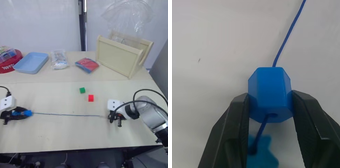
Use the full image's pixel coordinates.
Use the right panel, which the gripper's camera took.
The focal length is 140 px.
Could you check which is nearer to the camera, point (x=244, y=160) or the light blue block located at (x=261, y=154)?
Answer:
point (x=244, y=160)
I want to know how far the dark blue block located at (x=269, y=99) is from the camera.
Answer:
8.4 centimeters
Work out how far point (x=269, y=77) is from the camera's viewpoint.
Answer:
9.2 centimeters
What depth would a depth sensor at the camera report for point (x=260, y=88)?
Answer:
8.9 centimeters
